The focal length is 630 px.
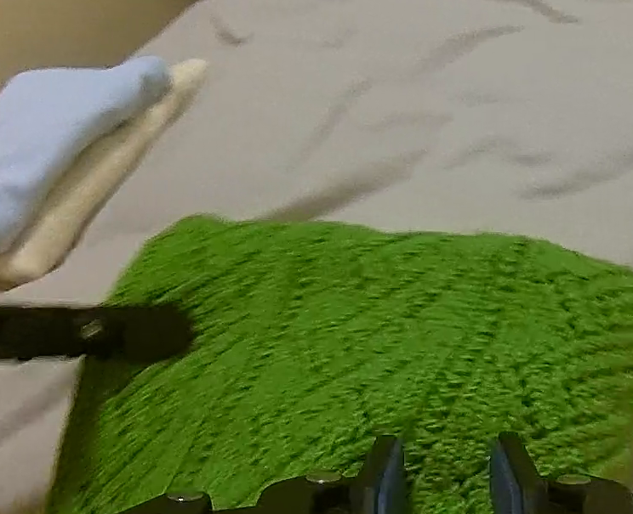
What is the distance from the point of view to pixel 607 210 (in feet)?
0.960

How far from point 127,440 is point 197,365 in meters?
0.038

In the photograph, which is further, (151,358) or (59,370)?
(59,370)

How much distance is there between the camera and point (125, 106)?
1.925 ft

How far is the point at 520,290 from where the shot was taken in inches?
7.75

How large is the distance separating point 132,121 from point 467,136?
0.361 m

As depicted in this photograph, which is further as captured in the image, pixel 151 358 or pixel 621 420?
pixel 151 358

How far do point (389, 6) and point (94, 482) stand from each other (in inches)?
18.51

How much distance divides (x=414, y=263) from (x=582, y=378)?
0.076m

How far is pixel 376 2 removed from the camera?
0.546m

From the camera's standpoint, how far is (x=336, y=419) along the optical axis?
0.580 ft

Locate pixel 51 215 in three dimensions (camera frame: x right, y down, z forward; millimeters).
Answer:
(-248, -42, 549)

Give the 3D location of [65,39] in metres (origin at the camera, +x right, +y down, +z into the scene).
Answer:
(-0.713, -0.599, 1.574)

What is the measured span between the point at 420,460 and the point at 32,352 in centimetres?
12.6

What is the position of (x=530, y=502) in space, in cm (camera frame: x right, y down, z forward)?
(3.4, 4.0, 9.2)

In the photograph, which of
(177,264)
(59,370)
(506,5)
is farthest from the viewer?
(506,5)

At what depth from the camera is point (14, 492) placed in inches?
13.07

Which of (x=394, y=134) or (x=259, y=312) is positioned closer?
(x=259, y=312)

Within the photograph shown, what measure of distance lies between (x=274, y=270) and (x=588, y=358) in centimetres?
12.3

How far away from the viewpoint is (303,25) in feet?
1.955

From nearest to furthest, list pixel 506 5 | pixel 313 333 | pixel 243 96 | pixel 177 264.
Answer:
pixel 313 333, pixel 177 264, pixel 506 5, pixel 243 96

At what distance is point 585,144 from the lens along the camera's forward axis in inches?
13.00

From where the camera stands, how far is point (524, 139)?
356mm
